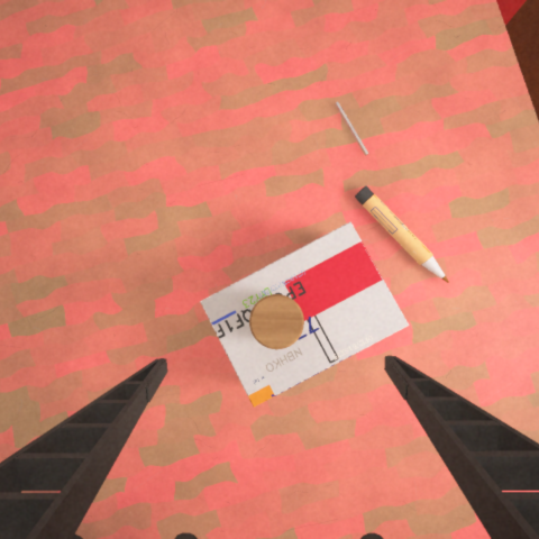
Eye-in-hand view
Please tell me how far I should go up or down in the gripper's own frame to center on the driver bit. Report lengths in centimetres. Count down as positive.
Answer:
-14.3
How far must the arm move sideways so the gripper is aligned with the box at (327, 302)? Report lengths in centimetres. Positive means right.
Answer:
+4.1
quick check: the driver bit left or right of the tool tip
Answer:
right
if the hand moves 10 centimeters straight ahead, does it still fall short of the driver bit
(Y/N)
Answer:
Y
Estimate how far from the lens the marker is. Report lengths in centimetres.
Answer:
32.6
